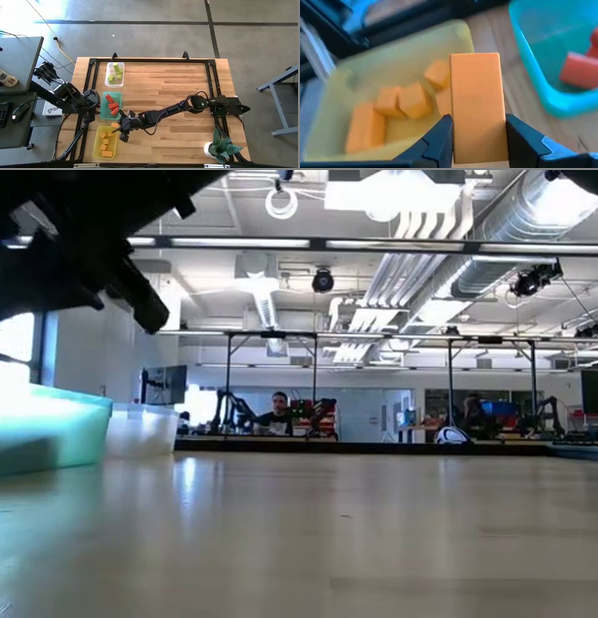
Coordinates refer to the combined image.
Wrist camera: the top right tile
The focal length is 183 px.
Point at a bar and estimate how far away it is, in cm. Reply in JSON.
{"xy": [477, 104], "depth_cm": 10.0}
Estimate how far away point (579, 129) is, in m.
0.177
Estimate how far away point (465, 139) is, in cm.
9.7
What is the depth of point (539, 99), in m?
0.203
